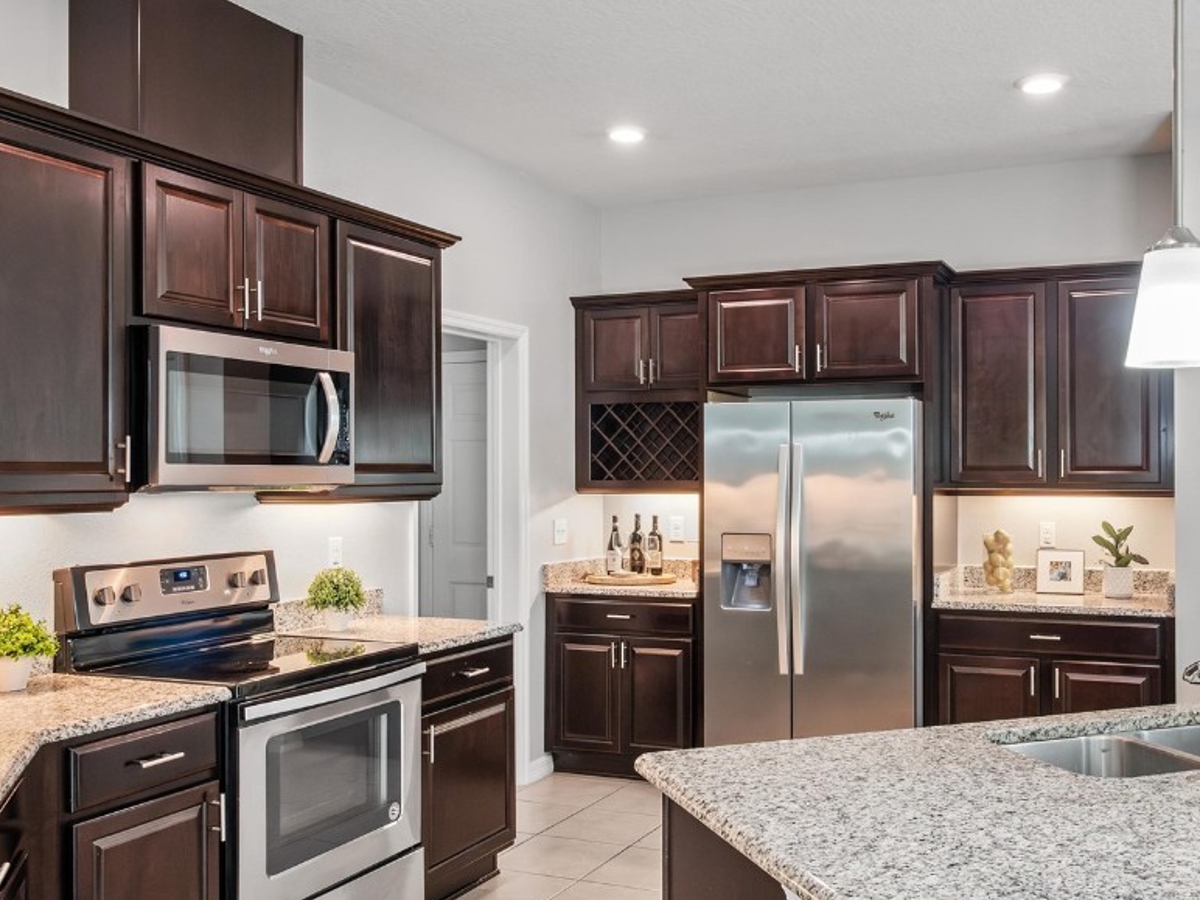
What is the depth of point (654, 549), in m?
5.950
